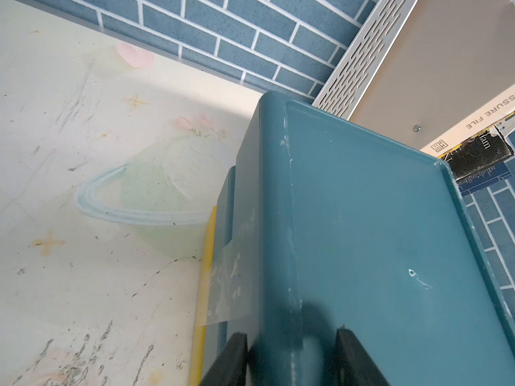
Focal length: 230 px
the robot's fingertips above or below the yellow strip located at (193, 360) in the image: above
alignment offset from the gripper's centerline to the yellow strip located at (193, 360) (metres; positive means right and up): -0.105, -0.163
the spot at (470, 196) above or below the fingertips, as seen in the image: above
